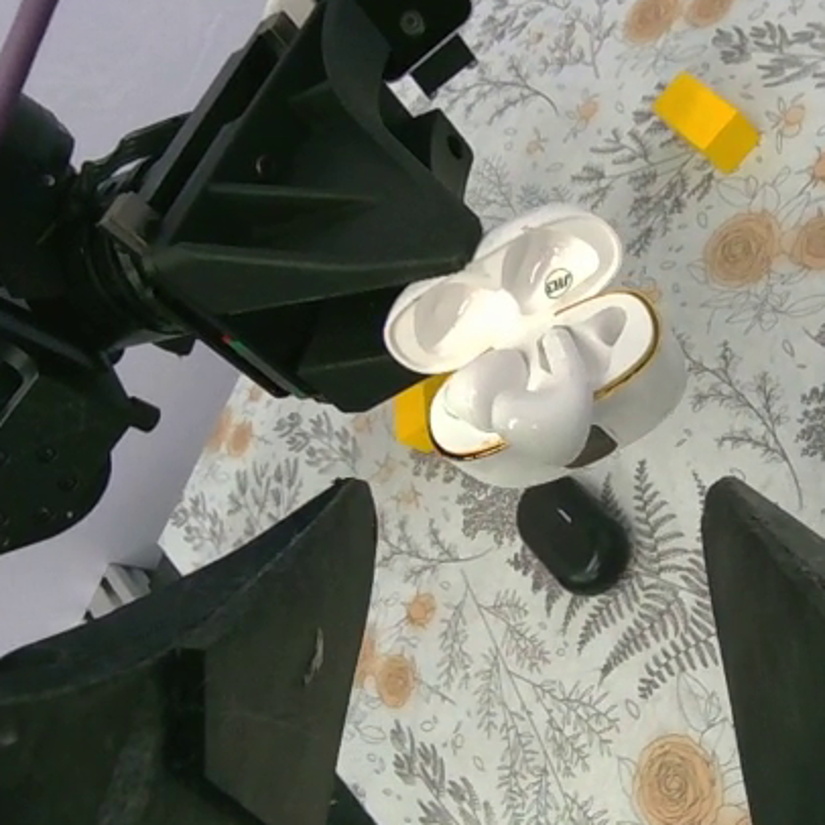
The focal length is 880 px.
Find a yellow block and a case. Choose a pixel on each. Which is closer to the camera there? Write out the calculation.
Yellow block: pixel (697, 114), depth ≈ 42.7 cm
Case: pixel (555, 350), depth ≈ 17.4 cm
Comparison: 17.4 < 42.7
Answer: case
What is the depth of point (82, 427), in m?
0.290
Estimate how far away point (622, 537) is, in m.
0.394
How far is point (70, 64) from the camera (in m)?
0.583
